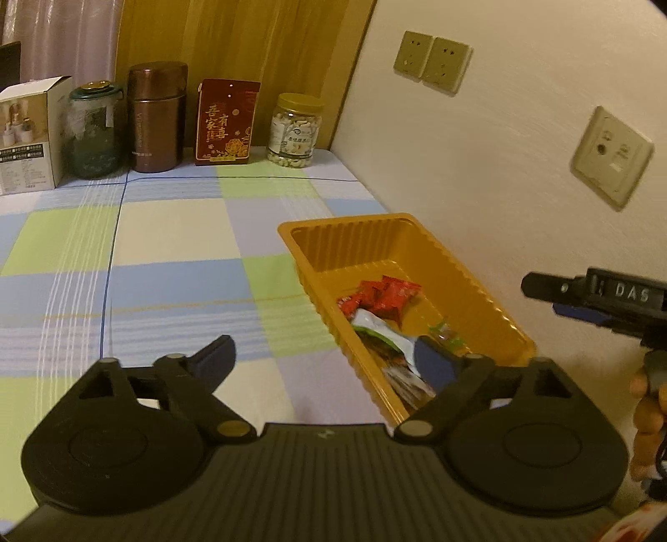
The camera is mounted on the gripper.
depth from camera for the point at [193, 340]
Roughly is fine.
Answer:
29 cm.
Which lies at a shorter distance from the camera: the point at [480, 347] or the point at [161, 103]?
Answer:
The point at [480, 347].
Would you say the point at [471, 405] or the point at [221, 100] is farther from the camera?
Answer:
The point at [221, 100].
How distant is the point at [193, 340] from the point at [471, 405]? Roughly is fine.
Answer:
28 cm.
